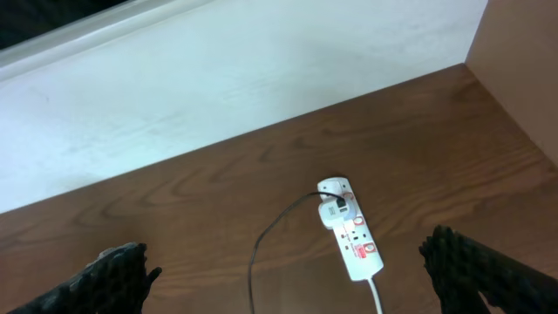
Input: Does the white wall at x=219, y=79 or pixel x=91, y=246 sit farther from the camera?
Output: pixel x=91, y=246
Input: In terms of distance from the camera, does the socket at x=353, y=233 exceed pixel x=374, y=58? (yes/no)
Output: no
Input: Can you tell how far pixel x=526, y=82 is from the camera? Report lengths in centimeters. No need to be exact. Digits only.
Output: 56
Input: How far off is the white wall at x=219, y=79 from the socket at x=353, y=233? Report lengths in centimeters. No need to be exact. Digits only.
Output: 42
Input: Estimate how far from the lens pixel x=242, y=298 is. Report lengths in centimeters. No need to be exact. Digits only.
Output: 56
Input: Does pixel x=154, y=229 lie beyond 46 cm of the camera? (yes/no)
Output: yes
